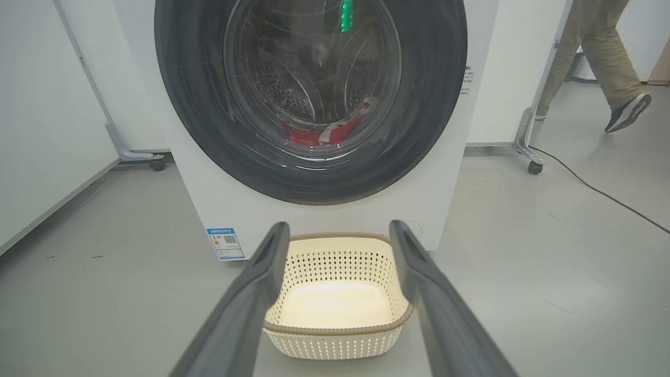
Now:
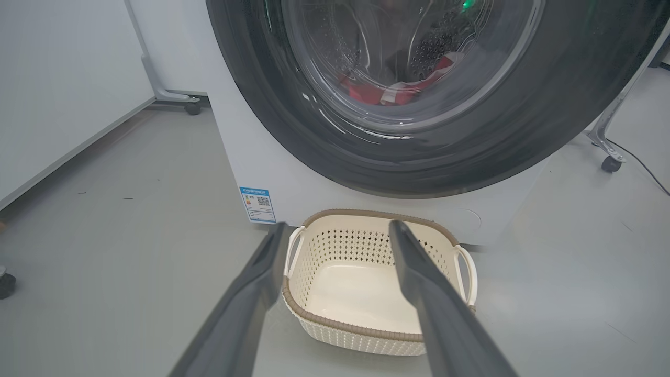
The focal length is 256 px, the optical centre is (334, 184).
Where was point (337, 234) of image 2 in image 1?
[300, 259]
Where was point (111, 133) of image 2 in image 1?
[75, 197]
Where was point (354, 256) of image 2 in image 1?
[318, 277]
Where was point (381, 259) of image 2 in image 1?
[343, 276]
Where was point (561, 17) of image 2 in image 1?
[430, 65]
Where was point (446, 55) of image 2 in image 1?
[364, 100]
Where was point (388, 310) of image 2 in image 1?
[354, 320]
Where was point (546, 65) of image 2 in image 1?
[428, 99]
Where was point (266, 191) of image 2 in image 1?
[231, 230]
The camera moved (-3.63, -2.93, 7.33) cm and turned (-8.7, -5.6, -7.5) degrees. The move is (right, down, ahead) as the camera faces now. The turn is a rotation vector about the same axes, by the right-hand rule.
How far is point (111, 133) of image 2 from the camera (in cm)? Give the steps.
Same point in image 1: (75, 197)
Lens distortion: too large to triangulate
Depth ≈ 93.6 cm
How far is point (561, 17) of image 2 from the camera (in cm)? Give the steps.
Same point in image 1: (430, 65)
Lens distortion: too large to triangulate
Depth ≈ 24.6 cm
